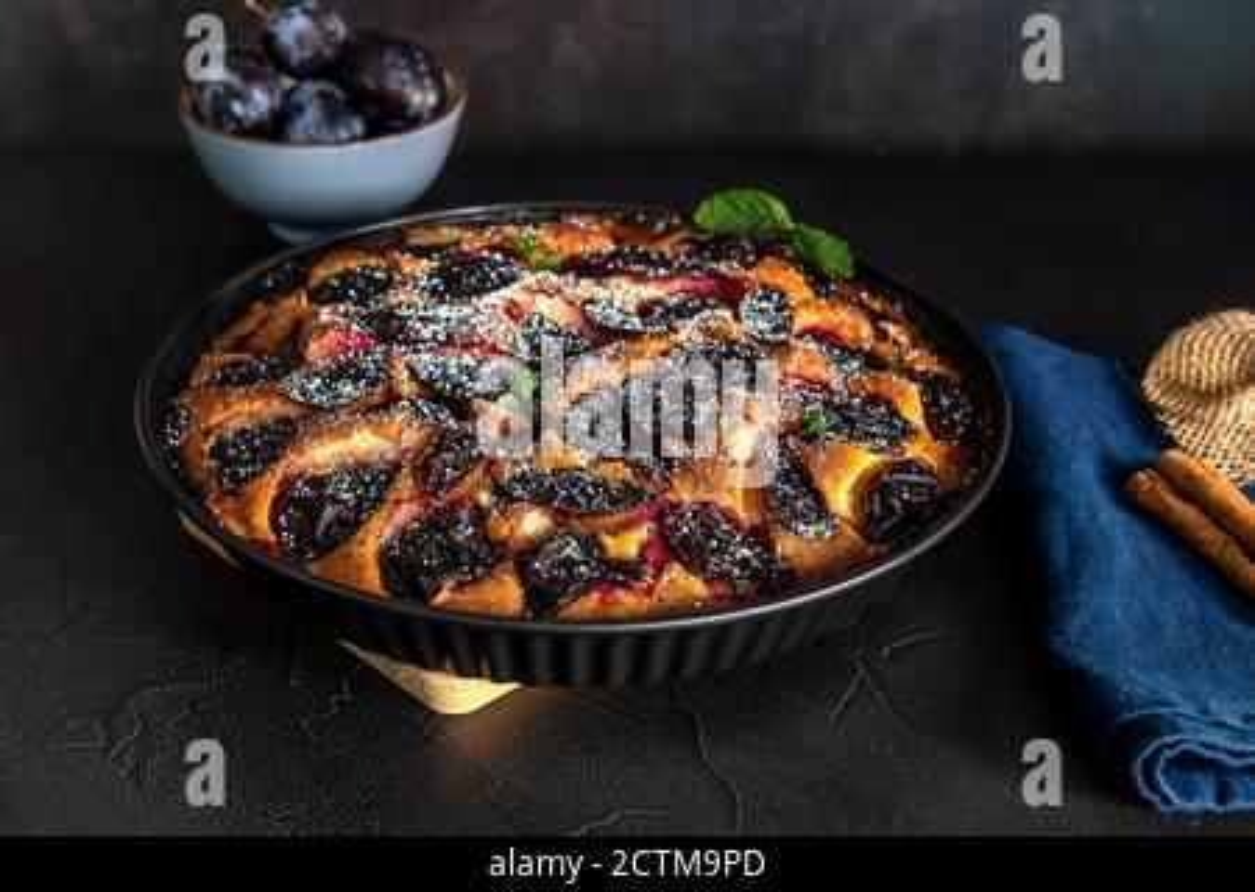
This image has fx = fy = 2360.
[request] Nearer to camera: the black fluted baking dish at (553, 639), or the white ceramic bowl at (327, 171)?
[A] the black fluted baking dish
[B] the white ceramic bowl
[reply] A
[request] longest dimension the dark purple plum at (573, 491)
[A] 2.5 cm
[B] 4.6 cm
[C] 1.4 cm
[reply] B
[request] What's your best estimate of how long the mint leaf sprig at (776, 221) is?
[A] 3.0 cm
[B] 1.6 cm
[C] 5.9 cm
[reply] C
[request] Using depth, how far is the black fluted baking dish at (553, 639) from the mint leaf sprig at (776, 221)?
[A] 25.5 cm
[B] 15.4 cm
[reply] A
